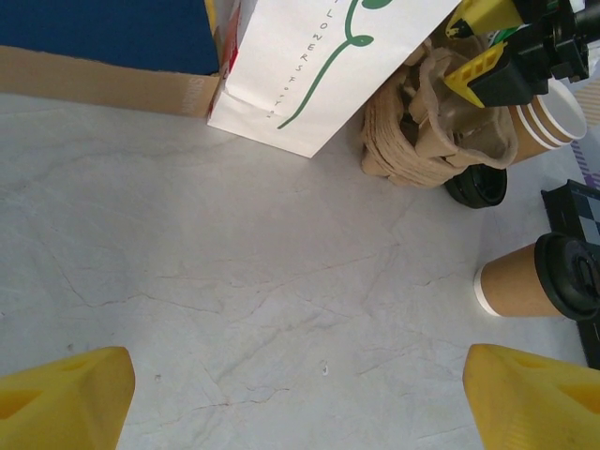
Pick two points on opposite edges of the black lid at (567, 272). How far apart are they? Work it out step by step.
Physical size ≈ 7.8 cm
Edges: (567, 236), (567, 316)
Apparent size = 316 − 236 = 80 px
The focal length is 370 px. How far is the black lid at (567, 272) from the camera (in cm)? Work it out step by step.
Distance = focal length × physical size / apparent size = 370 × 7.8 / 80 = 36.1 cm
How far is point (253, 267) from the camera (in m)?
0.32
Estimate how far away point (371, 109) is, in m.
0.38
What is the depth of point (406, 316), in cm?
37.4
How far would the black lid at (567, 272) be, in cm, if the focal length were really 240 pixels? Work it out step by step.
Distance = focal length × physical size / apparent size = 240 × 7.8 / 80 = 23.4 cm
